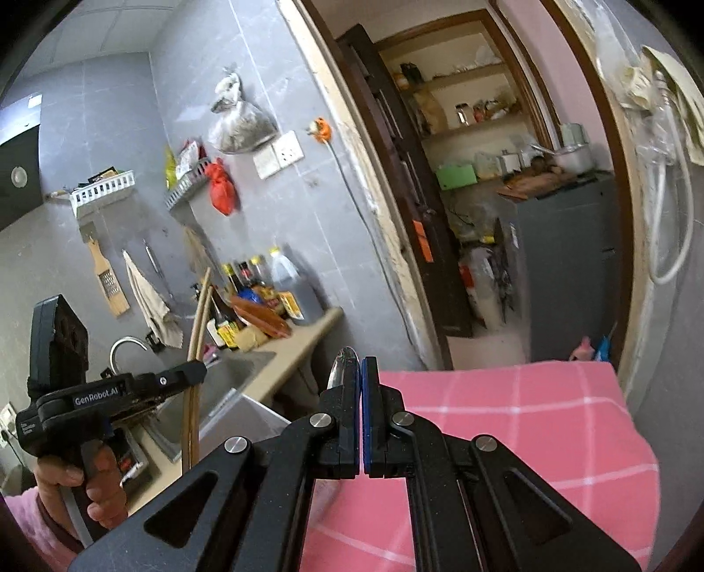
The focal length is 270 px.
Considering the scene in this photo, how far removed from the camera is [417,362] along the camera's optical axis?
0.832 meters

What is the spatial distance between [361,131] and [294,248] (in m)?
0.406

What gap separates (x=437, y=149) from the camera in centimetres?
162.7

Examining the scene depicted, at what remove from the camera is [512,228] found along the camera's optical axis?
0.920 meters

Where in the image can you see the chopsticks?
(202, 309)

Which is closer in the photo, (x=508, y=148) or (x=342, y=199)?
(x=342, y=199)

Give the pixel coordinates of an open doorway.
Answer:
[505, 219]

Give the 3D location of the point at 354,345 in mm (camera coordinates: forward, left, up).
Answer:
(909, -4, -165)

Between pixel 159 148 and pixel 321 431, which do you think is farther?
pixel 159 148

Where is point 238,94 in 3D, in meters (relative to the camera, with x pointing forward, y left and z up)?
(0.552, 0.324, 0.571)

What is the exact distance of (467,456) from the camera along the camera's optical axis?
0.210 feet

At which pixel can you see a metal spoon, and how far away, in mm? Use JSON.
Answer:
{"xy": [340, 365], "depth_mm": 115}

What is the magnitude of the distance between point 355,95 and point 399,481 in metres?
0.842

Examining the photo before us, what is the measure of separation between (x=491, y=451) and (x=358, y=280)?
0.721 meters

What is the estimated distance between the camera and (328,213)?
70.9 centimetres

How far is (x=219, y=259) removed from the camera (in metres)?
1.008

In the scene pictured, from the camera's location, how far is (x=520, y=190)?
840mm

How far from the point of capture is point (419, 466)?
58 millimetres

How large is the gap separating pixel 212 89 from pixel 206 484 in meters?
1.062

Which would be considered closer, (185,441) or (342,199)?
(185,441)
